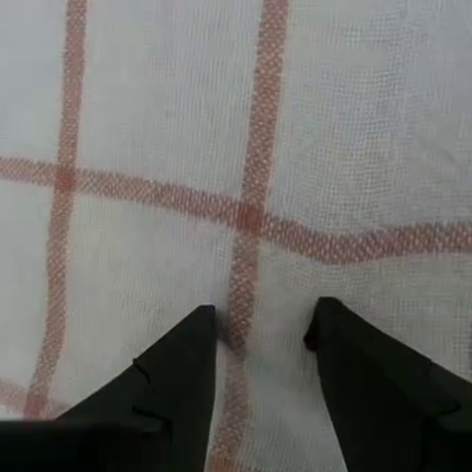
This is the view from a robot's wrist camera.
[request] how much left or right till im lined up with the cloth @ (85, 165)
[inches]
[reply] 1.8 inches left
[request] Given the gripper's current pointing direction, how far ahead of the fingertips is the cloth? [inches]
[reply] approx. 0.7 inches
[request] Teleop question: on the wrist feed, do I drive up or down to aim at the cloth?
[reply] up
